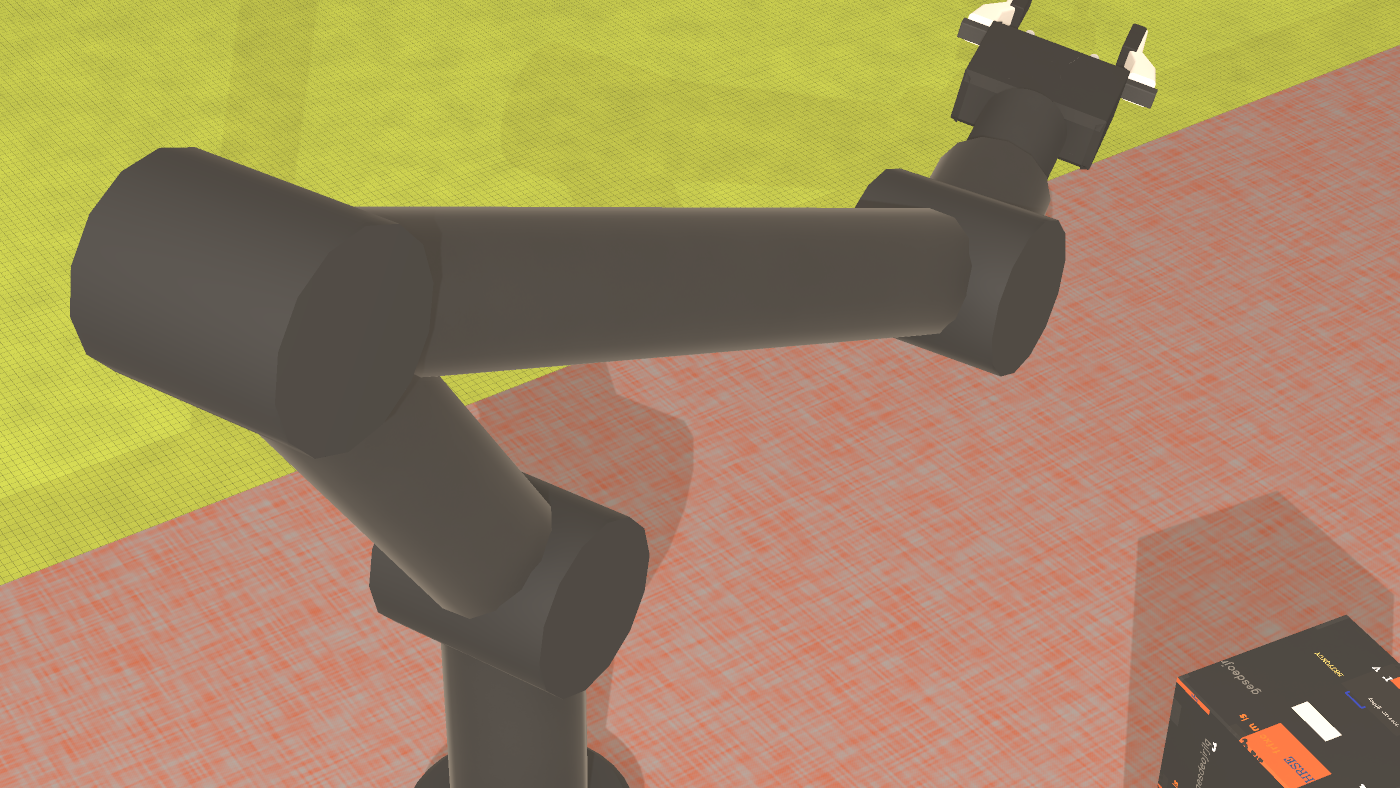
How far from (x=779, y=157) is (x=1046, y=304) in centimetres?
210.5

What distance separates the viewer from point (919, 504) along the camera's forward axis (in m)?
1.20

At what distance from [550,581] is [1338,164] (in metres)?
0.79

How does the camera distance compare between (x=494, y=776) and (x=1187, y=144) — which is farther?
(x=1187, y=144)

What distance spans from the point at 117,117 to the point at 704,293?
2.50 metres

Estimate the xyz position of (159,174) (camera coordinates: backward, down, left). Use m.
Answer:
(-0.698, -0.064, 0.158)

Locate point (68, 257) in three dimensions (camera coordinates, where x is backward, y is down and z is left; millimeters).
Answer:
(-2929, -167, 773)

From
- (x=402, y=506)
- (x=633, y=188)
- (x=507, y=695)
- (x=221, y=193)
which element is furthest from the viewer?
(x=633, y=188)

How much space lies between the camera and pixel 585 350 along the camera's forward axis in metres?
0.81

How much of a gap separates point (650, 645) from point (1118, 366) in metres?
0.34

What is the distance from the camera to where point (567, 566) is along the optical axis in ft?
2.81

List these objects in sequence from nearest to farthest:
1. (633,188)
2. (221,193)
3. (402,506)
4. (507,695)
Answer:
(221,193) → (402,506) → (507,695) → (633,188)

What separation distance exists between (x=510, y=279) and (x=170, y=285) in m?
0.12

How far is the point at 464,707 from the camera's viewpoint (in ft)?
3.01

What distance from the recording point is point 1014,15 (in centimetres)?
122.2

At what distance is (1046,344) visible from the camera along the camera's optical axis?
1314 millimetres

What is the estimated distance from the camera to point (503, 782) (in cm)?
93.1

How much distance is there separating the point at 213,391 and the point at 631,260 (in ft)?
0.61

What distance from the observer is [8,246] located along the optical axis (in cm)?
294.7

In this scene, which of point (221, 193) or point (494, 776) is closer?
point (221, 193)

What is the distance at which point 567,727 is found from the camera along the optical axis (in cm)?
92.8

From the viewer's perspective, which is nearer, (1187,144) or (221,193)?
(221,193)

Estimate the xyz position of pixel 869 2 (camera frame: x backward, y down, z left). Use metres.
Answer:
(-3.516, -0.575, -0.249)
